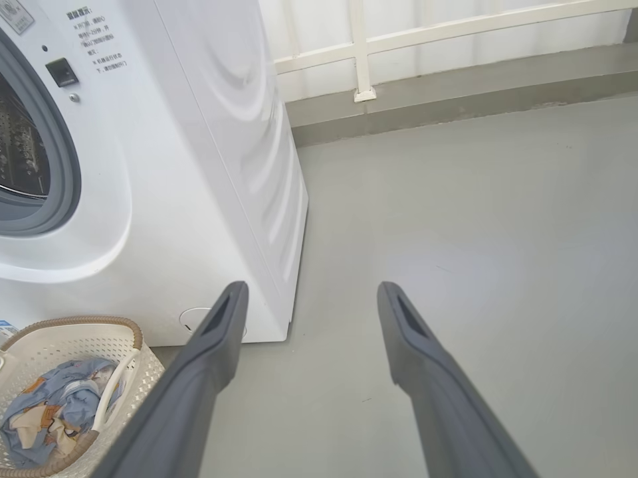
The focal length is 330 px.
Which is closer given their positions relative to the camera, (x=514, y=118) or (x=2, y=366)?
(x=2, y=366)

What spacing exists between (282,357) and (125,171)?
0.356m

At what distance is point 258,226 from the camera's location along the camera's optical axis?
1.455ft

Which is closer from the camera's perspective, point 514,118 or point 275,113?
point 275,113

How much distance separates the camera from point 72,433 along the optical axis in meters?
0.463

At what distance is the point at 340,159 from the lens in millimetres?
946

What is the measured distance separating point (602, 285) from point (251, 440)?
0.556 meters

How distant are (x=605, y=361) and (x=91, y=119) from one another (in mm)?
651

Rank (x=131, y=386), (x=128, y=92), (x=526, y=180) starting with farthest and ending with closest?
(x=526, y=180) → (x=131, y=386) → (x=128, y=92)

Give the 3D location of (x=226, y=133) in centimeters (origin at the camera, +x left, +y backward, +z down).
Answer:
(10.4, -36.5, -12.1)

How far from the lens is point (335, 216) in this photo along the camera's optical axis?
2.490 feet

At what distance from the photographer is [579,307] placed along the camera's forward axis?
481 millimetres

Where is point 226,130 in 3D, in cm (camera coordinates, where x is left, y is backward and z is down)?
(10.5, -36.5, -12.4)

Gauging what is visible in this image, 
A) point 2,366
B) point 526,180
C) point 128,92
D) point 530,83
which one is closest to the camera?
point 128,92

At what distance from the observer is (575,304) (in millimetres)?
485

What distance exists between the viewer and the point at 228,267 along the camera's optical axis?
403 millimetres

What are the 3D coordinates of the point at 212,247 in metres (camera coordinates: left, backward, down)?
(0.126, -0.379, 0.010)

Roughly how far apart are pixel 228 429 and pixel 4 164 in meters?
0.513

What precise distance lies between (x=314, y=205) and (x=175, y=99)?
54.2 cm

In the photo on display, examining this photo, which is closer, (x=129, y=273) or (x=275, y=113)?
(x=129, y=273)

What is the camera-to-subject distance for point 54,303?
0.484 metres

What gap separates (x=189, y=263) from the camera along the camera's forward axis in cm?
40.2

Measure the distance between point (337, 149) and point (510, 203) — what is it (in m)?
0.500
